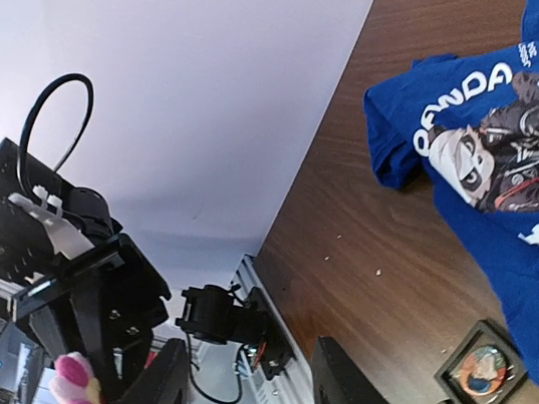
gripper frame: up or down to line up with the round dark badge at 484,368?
Down.

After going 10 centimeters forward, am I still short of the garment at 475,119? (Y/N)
Y.

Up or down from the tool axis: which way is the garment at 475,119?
Up.

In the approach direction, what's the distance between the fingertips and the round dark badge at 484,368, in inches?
2.1 inches.

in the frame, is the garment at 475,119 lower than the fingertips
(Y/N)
N.

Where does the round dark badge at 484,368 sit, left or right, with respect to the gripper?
Right.

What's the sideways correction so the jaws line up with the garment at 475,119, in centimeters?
Right by 21.0 centimeters.

